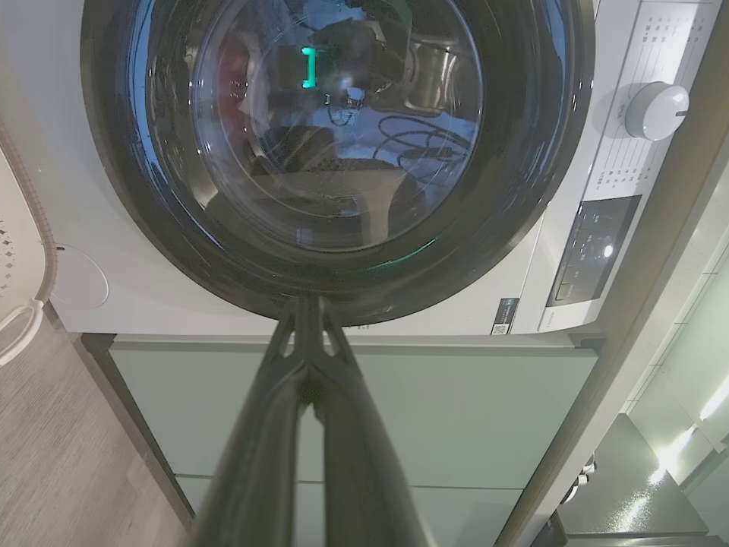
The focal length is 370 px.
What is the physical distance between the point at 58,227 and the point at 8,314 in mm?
143

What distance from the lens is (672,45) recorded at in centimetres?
37.2

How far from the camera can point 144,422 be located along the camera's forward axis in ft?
2.268

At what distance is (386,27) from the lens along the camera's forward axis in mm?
355

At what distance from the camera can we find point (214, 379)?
61.0cm

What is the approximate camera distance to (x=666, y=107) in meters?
0.391

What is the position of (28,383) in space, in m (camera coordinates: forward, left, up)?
(0.507, 0.512, -0.170)

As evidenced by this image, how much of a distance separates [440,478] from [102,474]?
682mm

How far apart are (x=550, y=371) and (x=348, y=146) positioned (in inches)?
18.40

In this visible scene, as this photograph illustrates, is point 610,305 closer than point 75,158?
No

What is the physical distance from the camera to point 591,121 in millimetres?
406

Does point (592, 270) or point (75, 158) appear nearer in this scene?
point (75, 158)

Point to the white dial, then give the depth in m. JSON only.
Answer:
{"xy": [656, 111], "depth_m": 0.393}

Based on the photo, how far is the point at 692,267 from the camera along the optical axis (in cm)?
47.9

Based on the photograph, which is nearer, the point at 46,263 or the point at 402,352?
the point at 46,263

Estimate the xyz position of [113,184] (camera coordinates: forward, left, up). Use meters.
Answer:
(0.380, 0.278, 0.098)

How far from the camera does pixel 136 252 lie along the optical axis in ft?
1.520

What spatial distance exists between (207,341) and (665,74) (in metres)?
0.660
